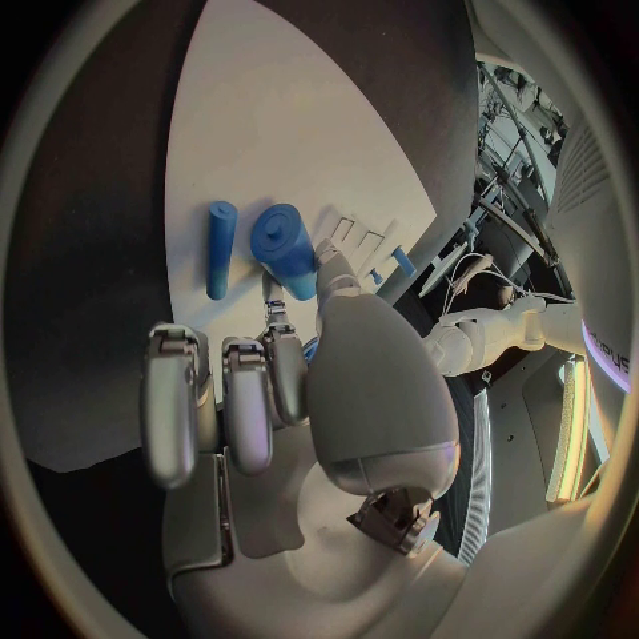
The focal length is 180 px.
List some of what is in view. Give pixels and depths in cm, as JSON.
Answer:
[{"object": "thinner blue rod", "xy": [220, 248], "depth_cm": 8.3}]

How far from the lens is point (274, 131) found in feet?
0.228

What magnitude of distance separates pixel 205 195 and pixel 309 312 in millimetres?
190

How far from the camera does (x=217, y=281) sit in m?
0.097

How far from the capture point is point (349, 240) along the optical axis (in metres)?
0.150

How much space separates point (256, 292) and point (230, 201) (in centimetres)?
7.7

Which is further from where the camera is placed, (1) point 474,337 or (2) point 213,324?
(1) point 474,337

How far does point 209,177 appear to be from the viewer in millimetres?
68

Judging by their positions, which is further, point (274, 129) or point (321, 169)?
point (321, 169)

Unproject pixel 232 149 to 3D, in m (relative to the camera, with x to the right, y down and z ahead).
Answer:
(-0.039, -0.064, 0.065)

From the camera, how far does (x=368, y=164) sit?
116 millimetres

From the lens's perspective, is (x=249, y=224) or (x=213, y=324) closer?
(x=249, y=224)

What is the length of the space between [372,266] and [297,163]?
0.189 meters

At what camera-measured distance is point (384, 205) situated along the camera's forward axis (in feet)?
0.549

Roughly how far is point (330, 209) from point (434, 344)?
33.2 cm

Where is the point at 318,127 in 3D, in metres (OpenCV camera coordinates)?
(0.003, -0.086, 0.079)

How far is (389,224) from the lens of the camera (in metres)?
0.201

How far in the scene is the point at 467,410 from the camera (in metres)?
1.908
